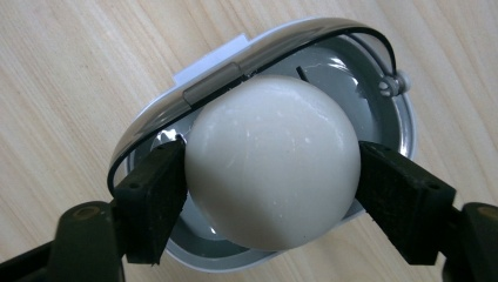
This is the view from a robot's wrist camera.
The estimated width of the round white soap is 5.5 centimetres.
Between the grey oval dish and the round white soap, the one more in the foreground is the round white soap.
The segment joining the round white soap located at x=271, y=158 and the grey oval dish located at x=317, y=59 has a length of 5.6 centimetres.
